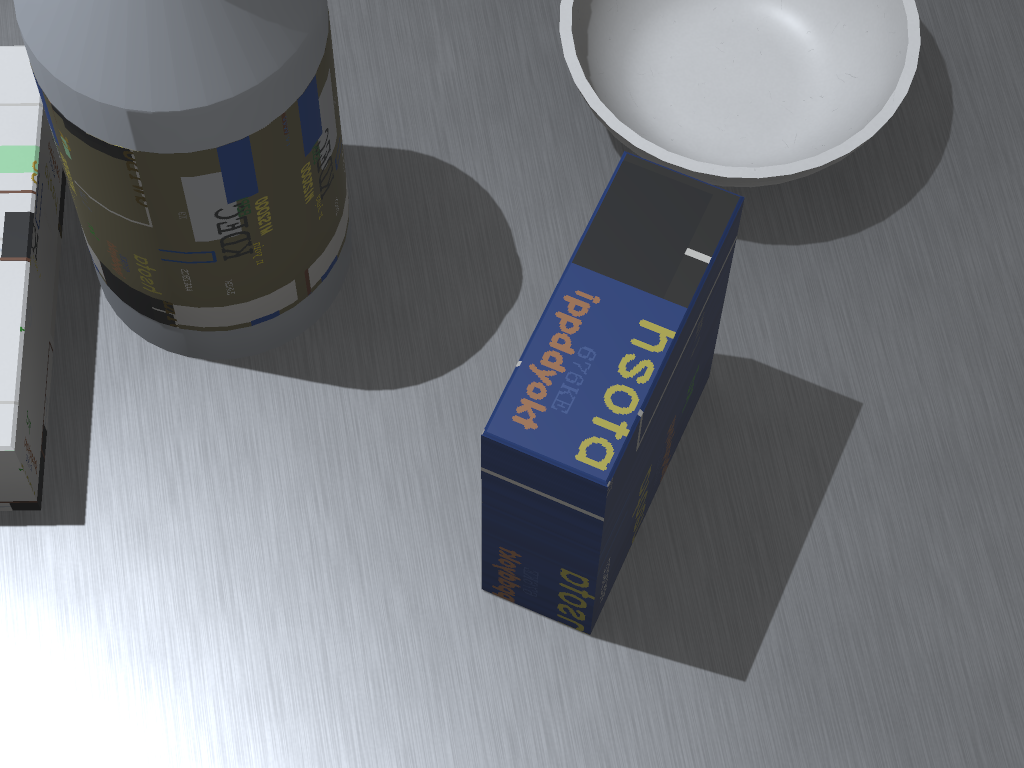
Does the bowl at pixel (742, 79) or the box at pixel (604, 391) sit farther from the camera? bowl
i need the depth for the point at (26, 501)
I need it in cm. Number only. 52.6
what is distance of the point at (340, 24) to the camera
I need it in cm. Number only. 59.4
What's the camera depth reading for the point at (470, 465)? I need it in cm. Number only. 53.8
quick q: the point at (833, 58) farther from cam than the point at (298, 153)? Yep.
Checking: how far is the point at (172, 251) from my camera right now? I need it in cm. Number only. 50.3
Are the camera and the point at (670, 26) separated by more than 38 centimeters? Yep.
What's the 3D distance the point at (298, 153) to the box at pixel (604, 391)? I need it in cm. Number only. 9.0
